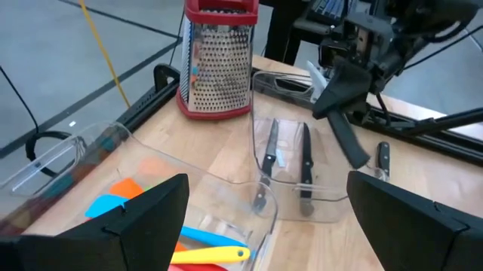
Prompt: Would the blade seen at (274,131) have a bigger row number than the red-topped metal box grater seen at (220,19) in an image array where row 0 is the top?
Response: yes

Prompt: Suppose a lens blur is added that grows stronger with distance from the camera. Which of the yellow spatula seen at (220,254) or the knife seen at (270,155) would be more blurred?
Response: the knife

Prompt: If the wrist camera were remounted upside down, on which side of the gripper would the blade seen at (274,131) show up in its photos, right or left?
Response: left

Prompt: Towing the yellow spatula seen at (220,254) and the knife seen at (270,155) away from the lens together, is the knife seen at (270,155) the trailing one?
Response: no

